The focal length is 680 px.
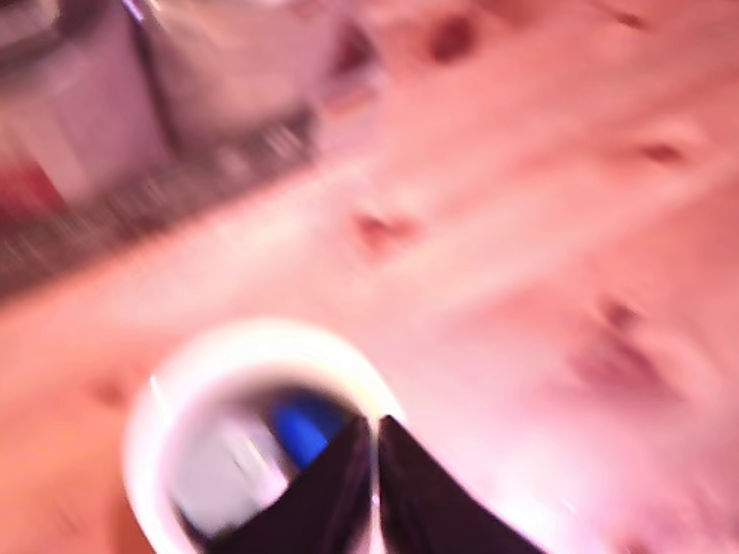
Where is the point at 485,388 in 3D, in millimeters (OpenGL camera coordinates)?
(53, -51, -313)

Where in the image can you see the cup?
(183, 523)

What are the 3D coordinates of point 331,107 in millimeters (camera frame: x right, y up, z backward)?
(-18, 81, -326)

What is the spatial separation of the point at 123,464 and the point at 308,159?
0.567ft

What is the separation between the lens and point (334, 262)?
13.31 inches

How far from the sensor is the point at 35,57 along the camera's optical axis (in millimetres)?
231

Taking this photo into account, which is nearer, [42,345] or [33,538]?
[33,538]

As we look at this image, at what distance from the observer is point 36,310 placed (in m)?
0.316

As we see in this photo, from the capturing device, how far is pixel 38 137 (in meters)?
0.250

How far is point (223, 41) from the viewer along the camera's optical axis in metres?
0.262

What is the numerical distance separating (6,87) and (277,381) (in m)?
0.139

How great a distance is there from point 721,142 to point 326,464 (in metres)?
0.357

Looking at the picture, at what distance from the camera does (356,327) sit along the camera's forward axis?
1.059ft

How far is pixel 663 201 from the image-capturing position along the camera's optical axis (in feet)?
1.200

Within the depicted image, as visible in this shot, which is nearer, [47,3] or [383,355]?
[47,3]

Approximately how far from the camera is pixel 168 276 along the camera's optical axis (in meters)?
0.329

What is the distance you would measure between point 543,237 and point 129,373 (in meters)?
0.213

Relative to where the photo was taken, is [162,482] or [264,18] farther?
[264,18]
